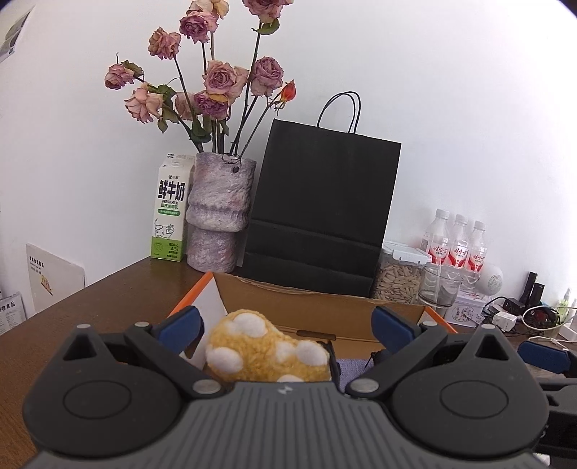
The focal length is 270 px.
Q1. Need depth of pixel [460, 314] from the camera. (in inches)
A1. About 18.6 inches from the camera.

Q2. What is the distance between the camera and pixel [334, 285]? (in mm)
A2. It's about 506 millimetres away.

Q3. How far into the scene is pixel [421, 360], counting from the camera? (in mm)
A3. It's roughly 69 millimetres from the lens.

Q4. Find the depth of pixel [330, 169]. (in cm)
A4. It's 48.0 centimetres away.

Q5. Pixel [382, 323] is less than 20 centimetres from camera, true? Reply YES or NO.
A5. YES.

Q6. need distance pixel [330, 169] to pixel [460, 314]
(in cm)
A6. About 40.8 centimetres apart.

